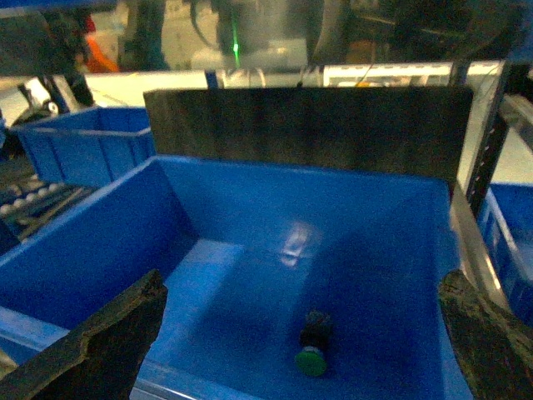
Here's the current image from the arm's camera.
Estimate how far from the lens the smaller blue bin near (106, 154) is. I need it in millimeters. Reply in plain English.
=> The smaller blue bin near (106, 154) appears at a camera distance of 884 mm.
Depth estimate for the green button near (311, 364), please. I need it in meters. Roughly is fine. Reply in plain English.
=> In this image, the depth of the green button near (311, 364) is roughly 0.38 m.
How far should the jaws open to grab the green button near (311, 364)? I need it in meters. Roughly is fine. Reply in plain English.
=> In reality, the green button near (311, 364) is 0.04 m wide.
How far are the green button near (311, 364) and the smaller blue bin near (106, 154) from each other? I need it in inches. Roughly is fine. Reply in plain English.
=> The estimated distance from the smaller blue bin near (106, 154) to the green button near (311, 364) is 30 in.
